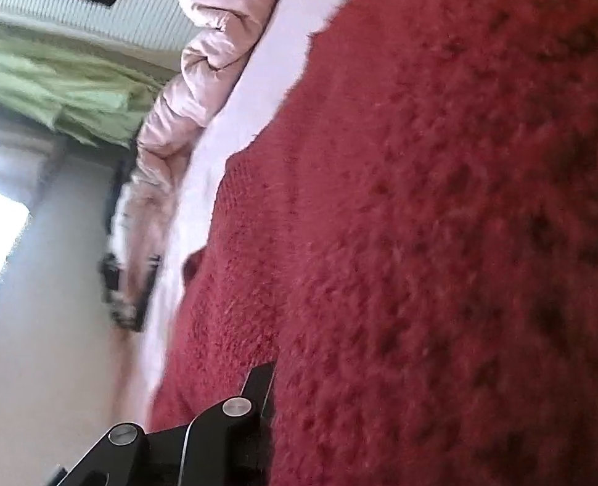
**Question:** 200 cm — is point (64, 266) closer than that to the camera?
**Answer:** Yes

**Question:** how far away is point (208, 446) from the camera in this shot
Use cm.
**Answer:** About 6.6 cm.

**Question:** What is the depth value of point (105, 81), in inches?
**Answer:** I'd say 49.2 in.

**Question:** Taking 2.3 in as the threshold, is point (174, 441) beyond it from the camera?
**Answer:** Yes

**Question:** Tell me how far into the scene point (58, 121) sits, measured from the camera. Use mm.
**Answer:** I'd estimate 1315 mm.

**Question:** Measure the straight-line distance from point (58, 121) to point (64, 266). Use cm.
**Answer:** About 62.1 cm.

